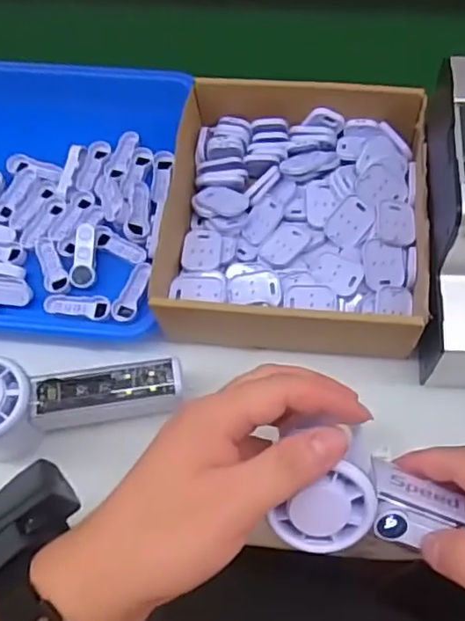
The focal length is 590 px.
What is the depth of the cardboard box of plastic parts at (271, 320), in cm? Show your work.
Edges: (159, 222), (429, 222)
True size ≈ 20.8 cm
Size in the image = 429 − 159 = 270 px
Depth = focal length × true size / size in the image = 590 × 20.8 / 270 = 45.5 cm
